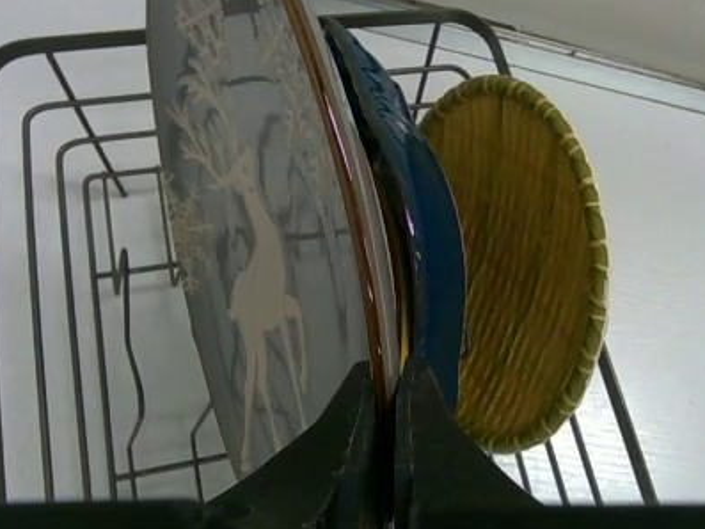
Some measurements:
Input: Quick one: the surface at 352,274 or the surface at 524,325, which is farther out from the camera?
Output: The surface at 524,325.
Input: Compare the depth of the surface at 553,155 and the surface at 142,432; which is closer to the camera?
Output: The surface at 553,155.
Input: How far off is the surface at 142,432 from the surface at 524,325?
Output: Roughly 21.1 cm.
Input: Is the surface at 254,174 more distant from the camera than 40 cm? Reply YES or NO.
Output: NO.
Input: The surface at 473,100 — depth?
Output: Roughly 33.8 cm.
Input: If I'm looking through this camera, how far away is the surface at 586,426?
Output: Roughly 40.6 cm.
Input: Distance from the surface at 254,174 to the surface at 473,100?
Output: Roughly 19.4 cm.
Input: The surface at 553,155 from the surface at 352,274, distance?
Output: Roughly 19.0 cm.
